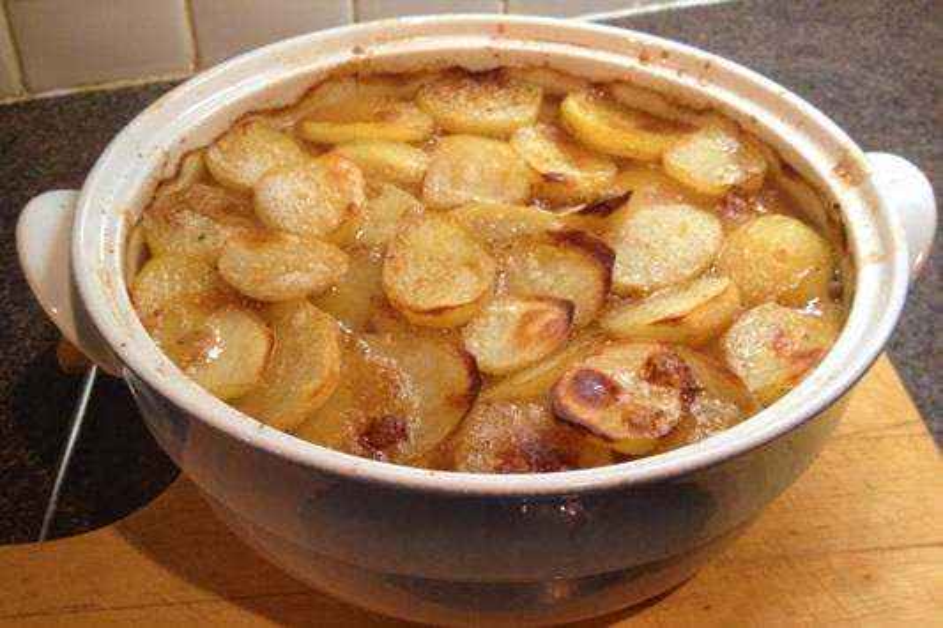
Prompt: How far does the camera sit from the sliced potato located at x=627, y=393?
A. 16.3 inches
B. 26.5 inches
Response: A.

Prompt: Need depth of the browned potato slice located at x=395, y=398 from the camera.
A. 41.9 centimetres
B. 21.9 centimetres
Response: A.

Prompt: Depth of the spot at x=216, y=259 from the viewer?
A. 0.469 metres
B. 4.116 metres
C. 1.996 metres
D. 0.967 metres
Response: A.

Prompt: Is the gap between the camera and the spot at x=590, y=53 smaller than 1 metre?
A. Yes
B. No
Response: A.

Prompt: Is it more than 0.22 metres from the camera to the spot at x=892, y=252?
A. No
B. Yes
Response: B.

